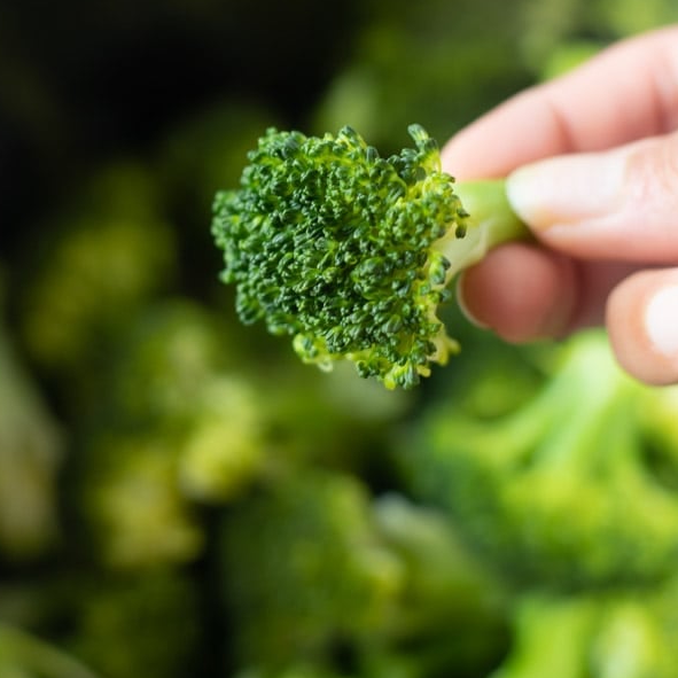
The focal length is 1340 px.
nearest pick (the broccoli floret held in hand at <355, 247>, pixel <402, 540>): the broccoli floret held in hand at <355, 247>
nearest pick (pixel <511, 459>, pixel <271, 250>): pixel <271, 250>
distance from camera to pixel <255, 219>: 16.6 centimetres
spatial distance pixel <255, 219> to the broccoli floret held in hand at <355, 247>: 1.4 centimetres
